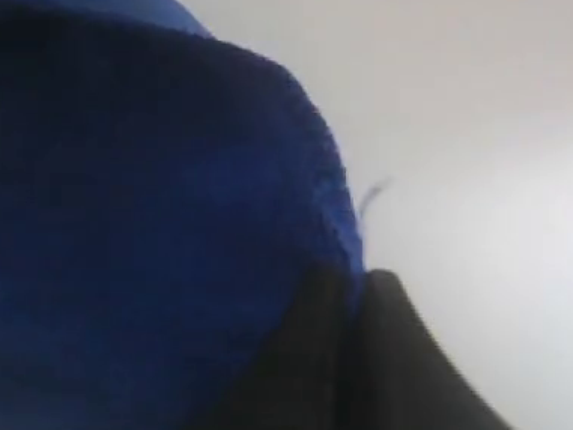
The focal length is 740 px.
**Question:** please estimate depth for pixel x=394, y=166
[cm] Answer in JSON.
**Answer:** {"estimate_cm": 39.0}

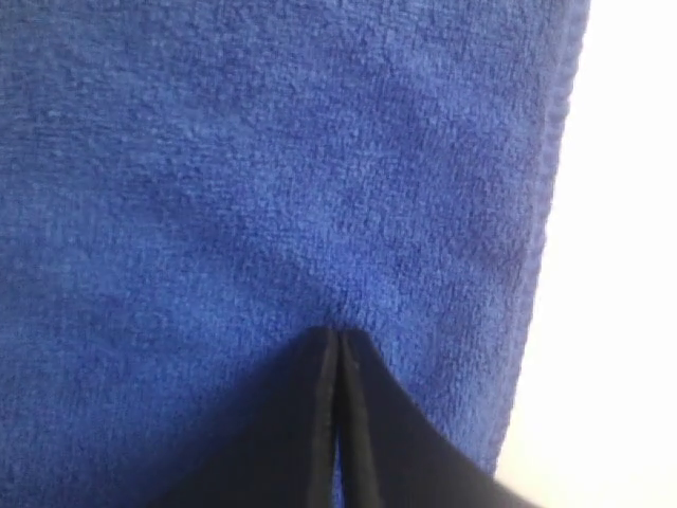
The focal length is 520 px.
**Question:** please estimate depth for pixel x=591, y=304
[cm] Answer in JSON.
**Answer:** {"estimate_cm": 13.6}

